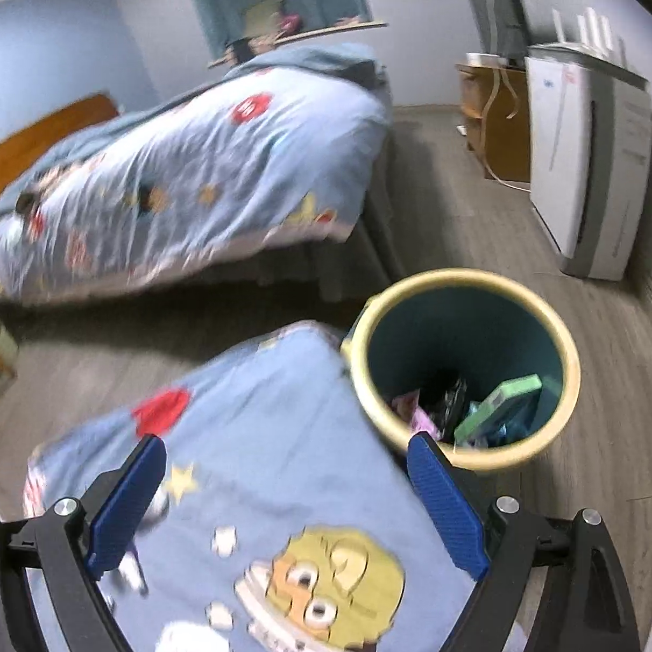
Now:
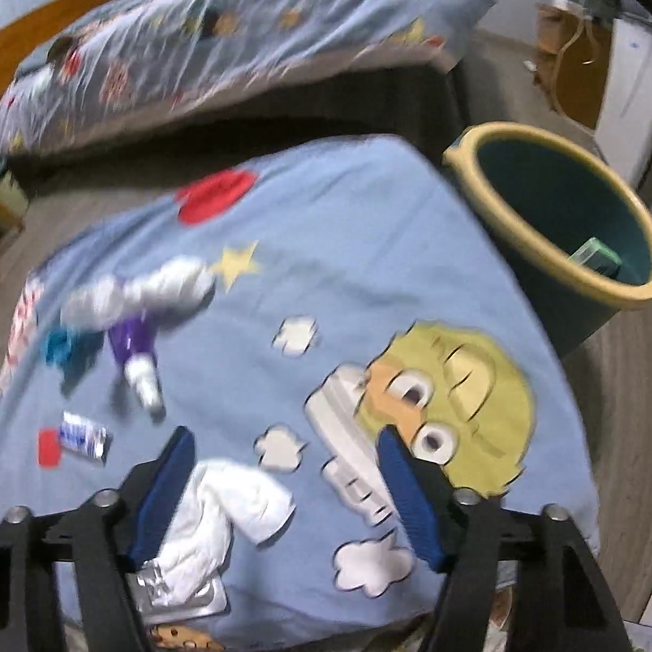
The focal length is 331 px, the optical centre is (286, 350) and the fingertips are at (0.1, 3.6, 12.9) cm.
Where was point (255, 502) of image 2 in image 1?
[208, 648]
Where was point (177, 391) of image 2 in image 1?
[154, 577]
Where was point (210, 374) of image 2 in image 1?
[173, 566]
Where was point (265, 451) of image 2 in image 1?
[211, 616]
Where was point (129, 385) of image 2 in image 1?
[121, 573]
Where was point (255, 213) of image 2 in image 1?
[191, 433]
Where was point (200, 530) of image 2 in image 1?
out of view
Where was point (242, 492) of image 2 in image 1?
[199, 641]
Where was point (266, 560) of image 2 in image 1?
out of view
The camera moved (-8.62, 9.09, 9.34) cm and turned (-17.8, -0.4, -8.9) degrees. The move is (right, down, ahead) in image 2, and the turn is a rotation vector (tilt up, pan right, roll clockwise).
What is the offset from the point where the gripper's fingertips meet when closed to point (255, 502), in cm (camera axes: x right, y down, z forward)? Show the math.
Same point in image 1: (208, 648)
Lens distortion: too large to triangulate
Depth by eye ≈ 17.9 cm
Right of the camera ≈ -1.8 cm
Down from the camera ≈ 8.9 cm
Offset = (right, down, depth) - fingertips = (-1.8, 8.9, 17.9) - (0.1, 3.6, 12.9) = (-1.9, 5.3, 5.0) cm
Would the fingertips close on that exact spot? no
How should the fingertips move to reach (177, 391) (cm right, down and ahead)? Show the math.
Same point in image 1: (154, 577)
Lens distortion: too large to triangulate
Depth by eye ≈ 23.2 cm
Right of the camera ≈ -7.9 cm
Down from the camera ≈ 3.0 cm
Offset = (right, down, depth) - fingertips = (-7.9, 3.0, 23.2) - (0.1, 3.6, 12.9) = (-8.0, -0.6, 10.3) cm
Would the fingertips close on that exact spot? no
